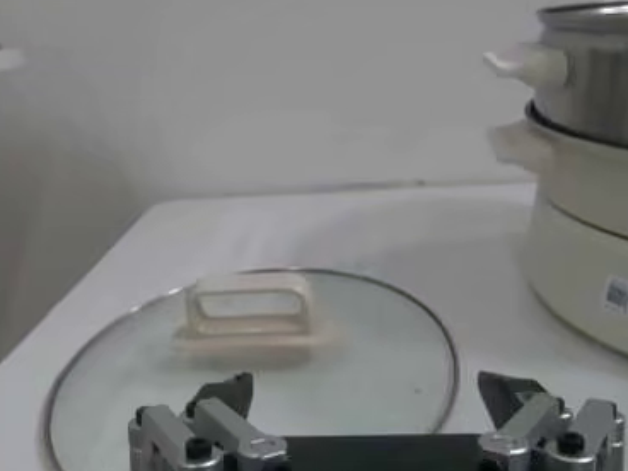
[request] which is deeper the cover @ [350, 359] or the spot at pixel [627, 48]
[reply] cover @ [350, 359]
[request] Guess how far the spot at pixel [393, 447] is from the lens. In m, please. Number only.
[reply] 0.162
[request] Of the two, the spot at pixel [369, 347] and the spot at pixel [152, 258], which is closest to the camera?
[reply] spot at pixel [369, 347]
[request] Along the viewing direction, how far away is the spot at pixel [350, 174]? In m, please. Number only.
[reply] 0.739
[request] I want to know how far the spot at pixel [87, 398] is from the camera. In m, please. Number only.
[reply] 0.386
